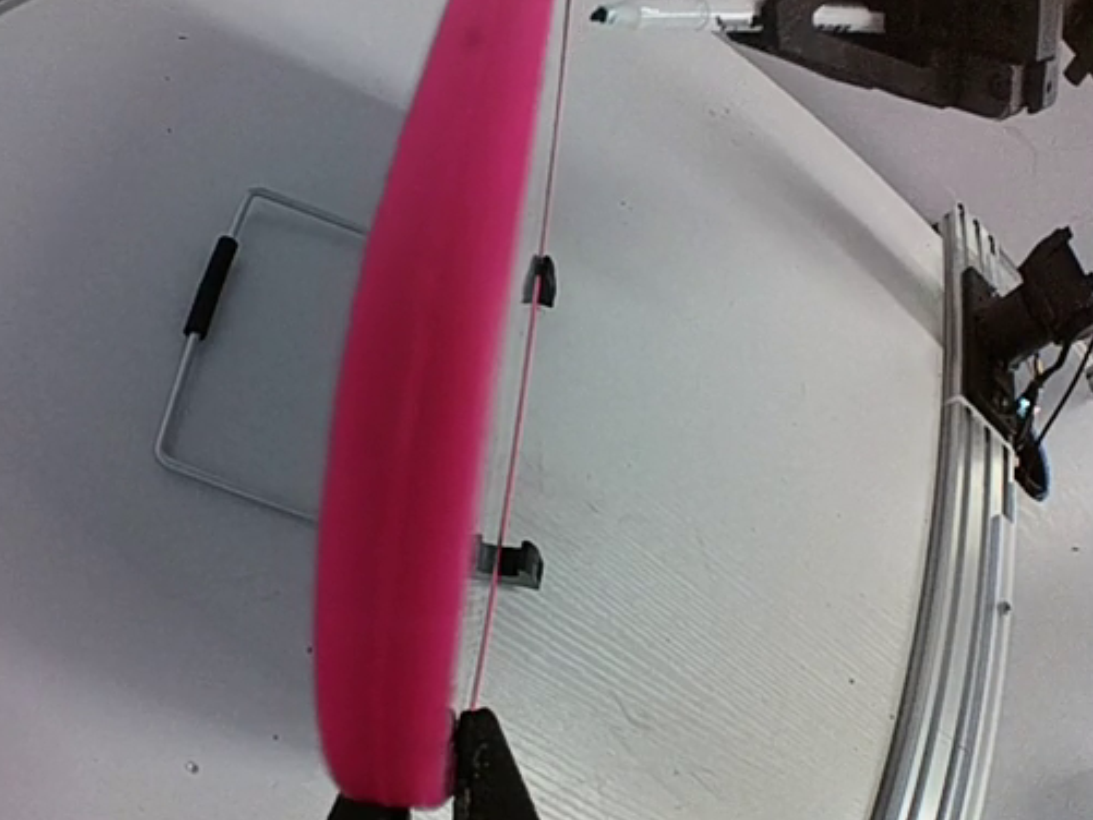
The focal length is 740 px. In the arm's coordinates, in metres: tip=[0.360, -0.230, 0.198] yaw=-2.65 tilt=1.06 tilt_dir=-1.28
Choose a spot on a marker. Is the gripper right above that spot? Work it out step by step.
Marker: at (716, 11)
Spot straight below the gripper: (269, 759)
Error right in the image ≈ 0.059 m
Error up in the image ≈ 0.153 m
Image right, in the arm's axes = (cos(yaw), sin(yaw)) = (cos(-2.65), sin(-2.65)) = (-0.882, -0.472)
Image up, in the arm's axes = (-sin(yaw), cos(yaw)) = (0.472, -0.882)
Move = error right × image right + error up × image up = 0.059 × (-0.882, -0.472) + 0.153 × (0.472, -0.882) = (0.020, -0.163) m
Target = tip + move = (0.360, -0.230) + (0.020, -0.163) = (0.380, -0.393) m
Distance to move = √(0.020² + (-0.163)²) = 0.164 m
Lined up (within 0.02 m)? 0.164 ≥ 0.02, so no
